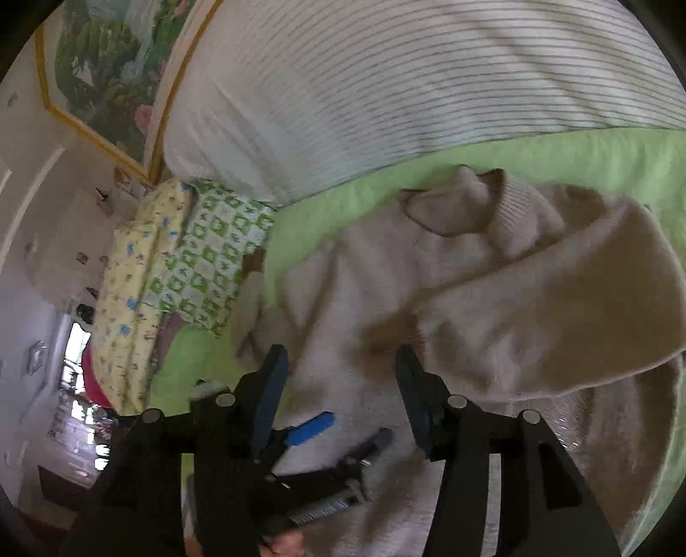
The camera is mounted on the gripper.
Operator: Is the white striped duvet at x=386, y=86 nearer the camera than the folded sleeve at x=558, y=309, or is it the reverse?
Robot: the folded sleeve
Operator: Find which of the point at x=264, y=311 and the sweater at x=343, y=279 lies farther from the camera.
Robot: the point at x=264, y=311
Operator: What's the distance to the point at x=385, y=129 from the camera position?
Robot: roughly 265 mm
Operator: Camera-wise, the point at x=173, y=239 or the point at x=495, y=94, which is closer?
Robot: the point at x=495, y=94
Operator: Work out how far the point at x=385, y=129 is from the white striped duvet at x=386, y=86.
Robot: roughly 59 mm
